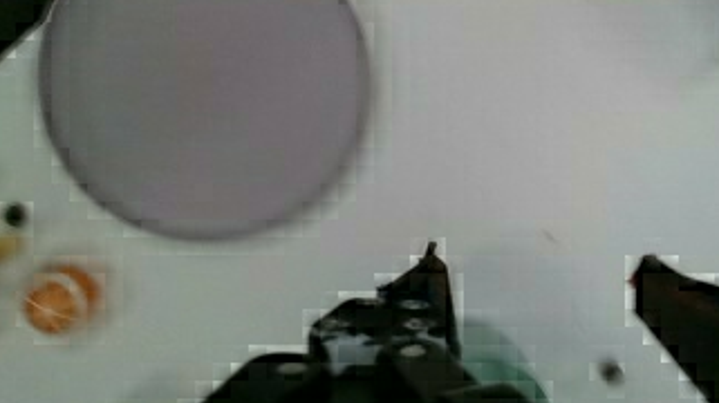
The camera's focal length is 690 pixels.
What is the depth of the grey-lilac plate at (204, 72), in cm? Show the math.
True size ≈ 24.8 cm
Edges: (39, 76), (368, 76)
Apparent size = 368 - 39 = 329 px
Distance from the camera = focal length · true size / apparent size = 690 · 24.8 / 329 = 52.0 cm
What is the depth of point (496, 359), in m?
0.533
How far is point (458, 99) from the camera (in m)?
0.542
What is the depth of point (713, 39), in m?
0.539
